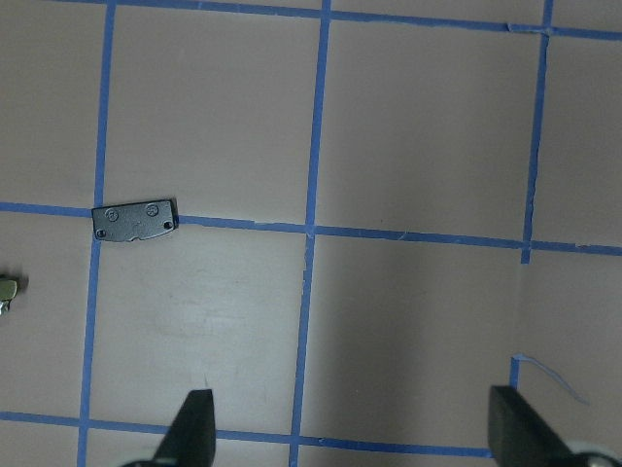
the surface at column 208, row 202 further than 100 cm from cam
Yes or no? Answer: No
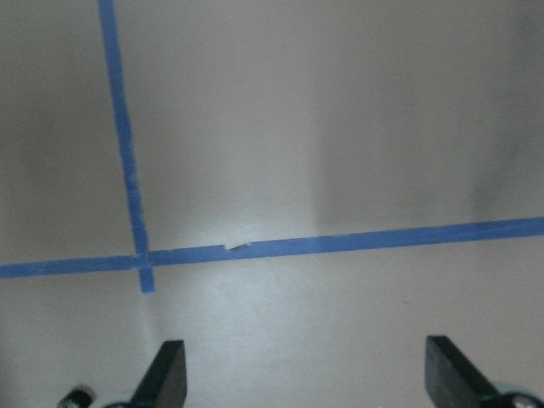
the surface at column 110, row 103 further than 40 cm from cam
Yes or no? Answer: No
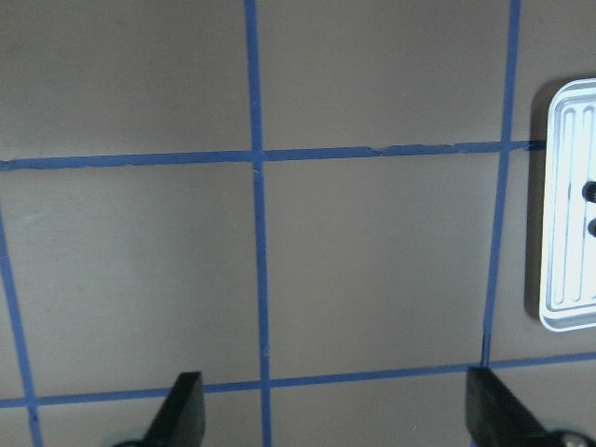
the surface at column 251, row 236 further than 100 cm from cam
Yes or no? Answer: No
